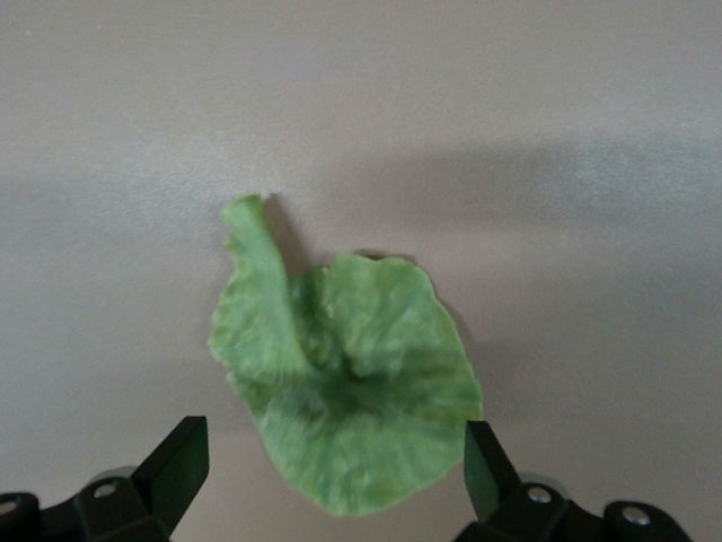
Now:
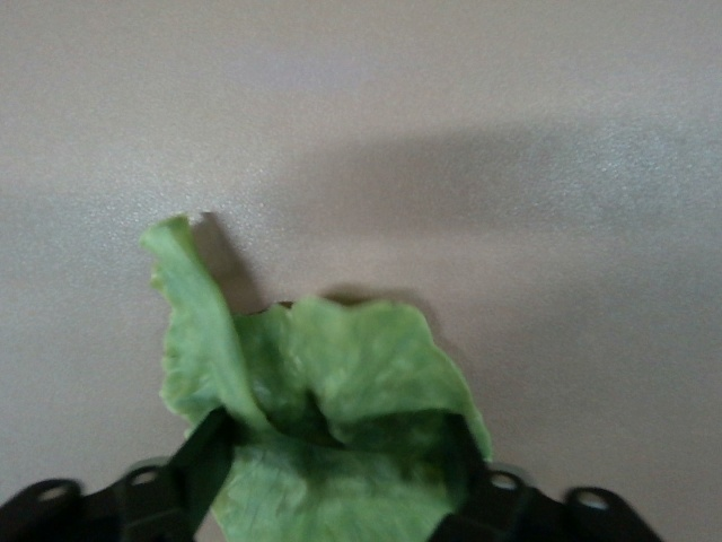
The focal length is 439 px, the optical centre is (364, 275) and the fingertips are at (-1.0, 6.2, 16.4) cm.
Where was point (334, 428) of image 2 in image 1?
[354, 364]
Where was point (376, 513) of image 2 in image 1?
[381, 438]
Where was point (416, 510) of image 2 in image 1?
[414, 439]
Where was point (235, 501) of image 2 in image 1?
[270, 418]
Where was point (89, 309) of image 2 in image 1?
[165, 265]
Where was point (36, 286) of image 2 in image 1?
[125, 244]
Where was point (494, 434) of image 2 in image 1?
[482, 383]
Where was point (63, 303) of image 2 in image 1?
[145, 258]
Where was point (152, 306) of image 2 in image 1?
[216, 265]
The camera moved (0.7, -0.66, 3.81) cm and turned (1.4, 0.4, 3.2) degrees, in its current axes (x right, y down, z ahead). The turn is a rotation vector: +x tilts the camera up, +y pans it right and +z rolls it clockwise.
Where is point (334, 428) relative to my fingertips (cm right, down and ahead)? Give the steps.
Same point in image 1: (354, 364)
Lens distortion: small
Without the rotation = (354, 364) rotated by (-1.4, -0.4, -3.2) degrees = (356, 376)
Parallax in y = 376 - 428 = -52 px
Pixels from centre = 376 - 275 = 101 px
Depth = (focal length · move down - pixels from centre · move ahead) / parallax = (439 · (-0.66) - 101 · 3.81) / (-52) = (-289.74 - 384.81) / (-52) = -674.55 / (-52) = 13.0 cm
Right of the camera = (x - centre x) · depth / focal length = (334 - 364) · 13.0 / 439 = -0.9 cm
Down from the camera = (y - centre y) · depth / focal length = (428 - 275) · 13.0 / 439 = 4.5 cm
Offset = (right, down, depth) - fingertips = (-0.9, 4.5, 13.0) - (-1.0, 6.2, 16.4) = (0.1, -1.7, -3.4) cm
Between the fingers? no
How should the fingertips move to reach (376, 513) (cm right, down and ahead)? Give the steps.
Same point in image 1: (381, 438)
Lens distortion: small
Without the rotation = (381, 438) rotated by (-1.4, -0.4, -3.2) degrees = (388, 449)
Parallax in y = 449 - 513 = -64 px
Pixels from centre = 449 - 275 = 174 px
Depth = (focal length · move down - pixels from centre · move ahead) / parallax = (439 · (-0.66) - 174 · 3.81) / (-64) = (-289.74 - 662.94) / (-64) = -952.68 / (-64) = 14.9 cm
Right of the camera = (x - centre x) · depth / focal length = (376 - 364) · 14.9 / 439 = 0.4 cm
Down from the camera = (y - centre y) · depth / focal length = (513 - 275) · 14.9 / 439 = 8.1 cm
Offset = (right, down, depth) - fingertips = (0.4, 8.1, 14.9) - (-1.0, 6.2, 16.4) = (1.4, 1.9, -1.5) cm
Between the fingers? maybe
